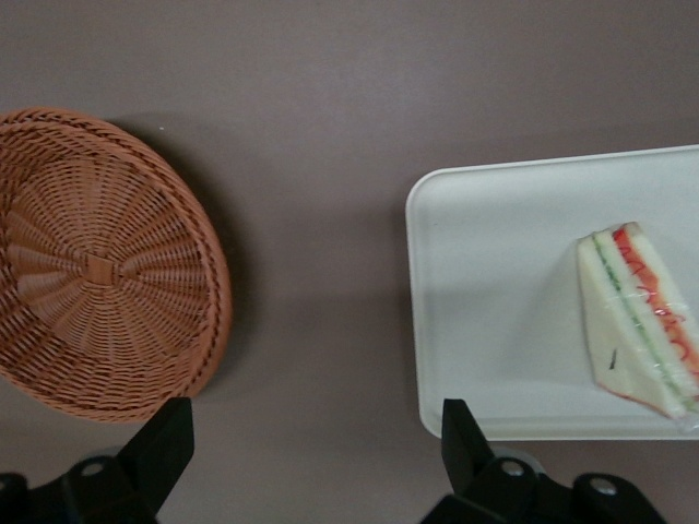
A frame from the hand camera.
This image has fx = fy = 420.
Depth ordering question: the point at column 110, row 263 in front of the point at column 639, row 356 relative to the camera?
No.

Note to self: check how much farther the tray at column 492, row 306 is from the camera than the sandwich at column 639, row 317. Use cm.
7.4 centimeters.

I want to know how far the tray at column 492, row 306 is from the sandwich at column 639, row 317. Use cm.
11.3 centimeters.

